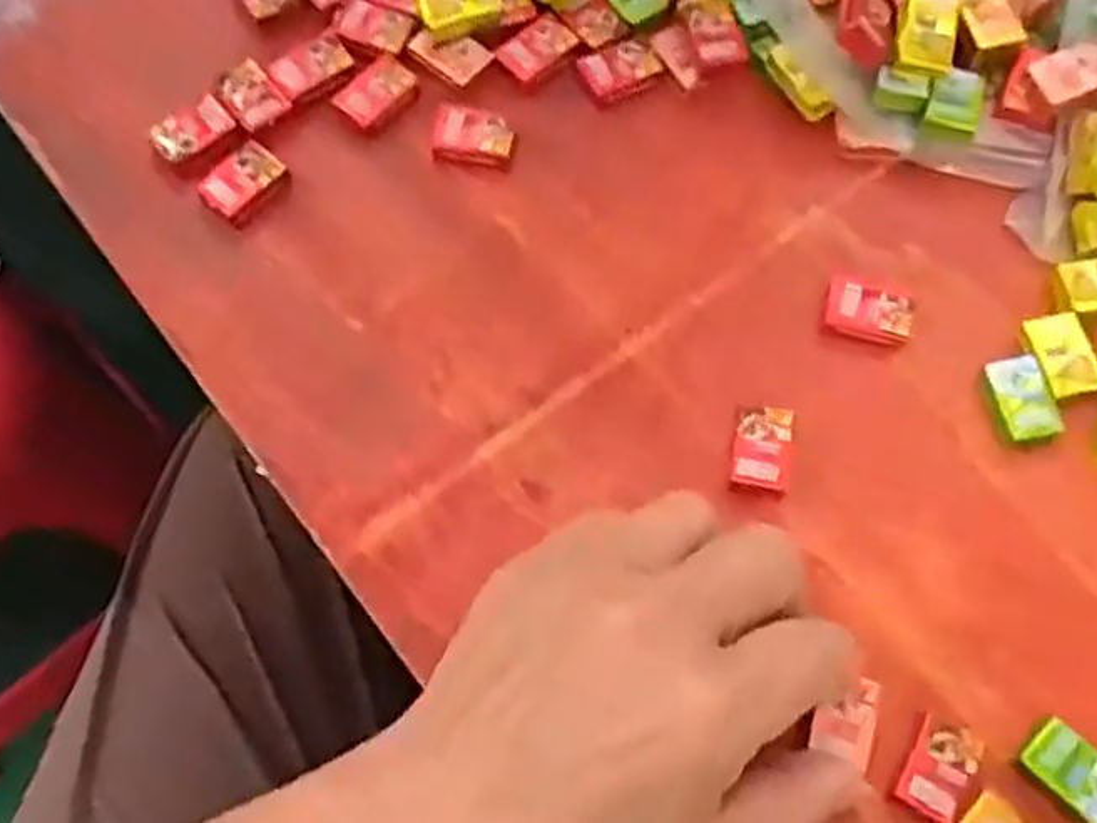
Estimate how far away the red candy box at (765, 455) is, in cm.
32.1
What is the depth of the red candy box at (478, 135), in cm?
35.5
